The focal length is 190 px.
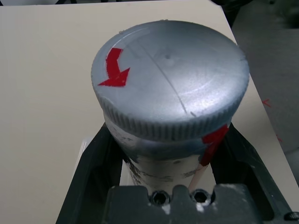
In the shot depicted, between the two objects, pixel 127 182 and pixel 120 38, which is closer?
pixel 120 38

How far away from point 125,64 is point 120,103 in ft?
0.058

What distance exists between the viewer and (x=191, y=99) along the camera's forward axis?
6.1cm

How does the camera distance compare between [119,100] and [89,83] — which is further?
[89,83]

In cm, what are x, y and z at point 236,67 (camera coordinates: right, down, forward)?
(3.3, -1.7, 6.9)

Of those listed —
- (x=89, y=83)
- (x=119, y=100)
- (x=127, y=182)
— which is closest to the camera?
(x=119, y=100)

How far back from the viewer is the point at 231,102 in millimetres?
61

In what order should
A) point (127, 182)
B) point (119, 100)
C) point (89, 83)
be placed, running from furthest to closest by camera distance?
point (89, 83) → point (127, 182) → point (119, 100)

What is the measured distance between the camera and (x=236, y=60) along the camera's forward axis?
0.071 metres

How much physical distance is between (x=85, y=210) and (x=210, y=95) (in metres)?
0.060

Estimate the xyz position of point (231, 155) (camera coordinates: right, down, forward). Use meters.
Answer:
(0.035, 0.018, 0.079)

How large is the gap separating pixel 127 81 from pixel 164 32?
1.27 inches

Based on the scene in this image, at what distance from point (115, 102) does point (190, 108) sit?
0.081ft

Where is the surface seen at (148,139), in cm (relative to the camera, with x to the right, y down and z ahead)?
(0.0, 1.0, 6.4)

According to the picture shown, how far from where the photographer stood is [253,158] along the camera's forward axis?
0.076 m

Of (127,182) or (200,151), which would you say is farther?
(127,182)

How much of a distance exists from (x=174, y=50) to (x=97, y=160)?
5.7 centimetres

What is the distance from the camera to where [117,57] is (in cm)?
7.3

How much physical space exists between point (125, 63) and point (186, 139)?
0.119 ft

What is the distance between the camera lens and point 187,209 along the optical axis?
56 millimetres

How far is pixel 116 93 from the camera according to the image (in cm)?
6.4

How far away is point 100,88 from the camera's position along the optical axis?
0.066 m

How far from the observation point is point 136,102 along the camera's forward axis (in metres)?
0.062
